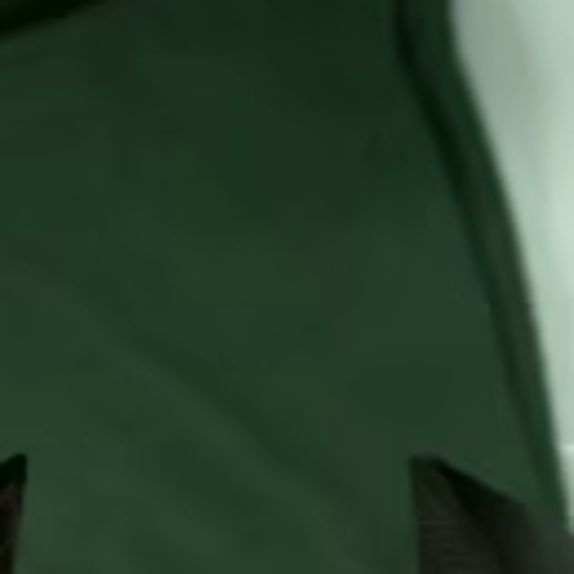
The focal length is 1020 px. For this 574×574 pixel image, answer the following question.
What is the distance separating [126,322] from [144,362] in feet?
0.039

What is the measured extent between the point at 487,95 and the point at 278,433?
0.334 feet

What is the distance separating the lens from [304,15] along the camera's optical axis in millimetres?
212

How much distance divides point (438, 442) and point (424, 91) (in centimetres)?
8.3

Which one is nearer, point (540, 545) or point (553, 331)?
point (540, 545)

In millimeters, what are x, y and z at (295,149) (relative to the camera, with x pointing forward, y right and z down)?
(225, 2, -30)

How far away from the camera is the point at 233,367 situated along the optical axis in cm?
25.6

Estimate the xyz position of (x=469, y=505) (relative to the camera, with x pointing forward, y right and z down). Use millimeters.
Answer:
(171, 30, 36)

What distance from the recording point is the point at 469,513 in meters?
0.167

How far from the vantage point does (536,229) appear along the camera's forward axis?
21.1 centimetres

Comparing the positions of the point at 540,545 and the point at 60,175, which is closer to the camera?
the point at 540,545

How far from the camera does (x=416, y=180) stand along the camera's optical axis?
21.7 cm

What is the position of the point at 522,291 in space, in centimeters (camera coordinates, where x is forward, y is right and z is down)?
(21.8, 4.9, 0.1)

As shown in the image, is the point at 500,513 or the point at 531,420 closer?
the point at 500,513

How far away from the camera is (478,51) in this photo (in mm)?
201

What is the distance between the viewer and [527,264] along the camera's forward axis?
21.5 centimetres

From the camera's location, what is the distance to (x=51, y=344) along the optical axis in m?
0.277

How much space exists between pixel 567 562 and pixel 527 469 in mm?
89

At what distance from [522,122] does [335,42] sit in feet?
0.135

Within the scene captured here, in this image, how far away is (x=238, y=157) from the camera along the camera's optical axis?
23.1 centimetres

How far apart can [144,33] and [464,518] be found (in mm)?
127
